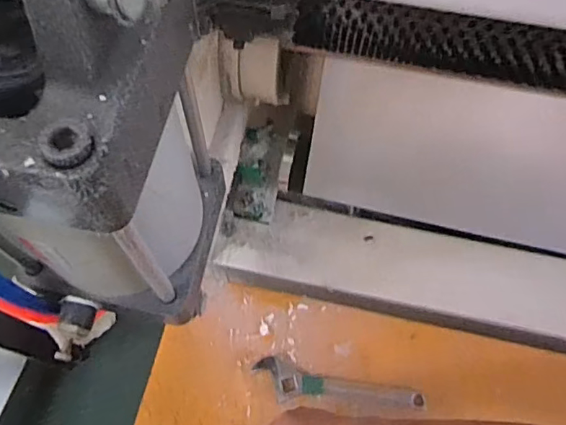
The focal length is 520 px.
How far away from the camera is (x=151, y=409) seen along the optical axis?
2.466 ft

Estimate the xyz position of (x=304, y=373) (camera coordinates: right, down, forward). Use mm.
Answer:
(30, 232, 768)

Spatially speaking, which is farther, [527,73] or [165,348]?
[165,348]

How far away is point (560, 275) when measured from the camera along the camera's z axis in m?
0.927

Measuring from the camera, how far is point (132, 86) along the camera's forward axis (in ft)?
0.693

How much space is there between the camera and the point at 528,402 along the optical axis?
0.754 m

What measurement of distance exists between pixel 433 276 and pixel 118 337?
65.4cm

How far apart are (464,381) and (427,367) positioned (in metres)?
0.053

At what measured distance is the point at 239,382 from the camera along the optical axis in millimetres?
769

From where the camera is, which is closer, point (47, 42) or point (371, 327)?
point (47, 42)

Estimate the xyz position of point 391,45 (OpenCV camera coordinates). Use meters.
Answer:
(0.097, -0.150, 0.463)

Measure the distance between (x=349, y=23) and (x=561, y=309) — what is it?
2.332 ft

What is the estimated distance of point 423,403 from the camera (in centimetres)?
75.4

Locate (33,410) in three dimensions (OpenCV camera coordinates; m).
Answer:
(-0.471, 0.372, 0.985)

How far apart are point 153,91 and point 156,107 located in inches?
0.46

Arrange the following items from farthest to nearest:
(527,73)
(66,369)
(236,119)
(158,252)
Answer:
1. (66,369)
2. (236,119)
3. (527,73)
4. (158,252)

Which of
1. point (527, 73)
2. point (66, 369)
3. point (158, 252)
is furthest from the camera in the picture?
point (66, 369)

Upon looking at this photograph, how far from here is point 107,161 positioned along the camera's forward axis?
201mm

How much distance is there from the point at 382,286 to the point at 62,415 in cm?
67.8

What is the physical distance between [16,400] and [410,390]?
0.699 meters

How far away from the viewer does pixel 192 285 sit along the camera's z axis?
41.0 cm

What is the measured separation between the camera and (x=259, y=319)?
0.805 m

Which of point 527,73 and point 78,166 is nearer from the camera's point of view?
point 78,166
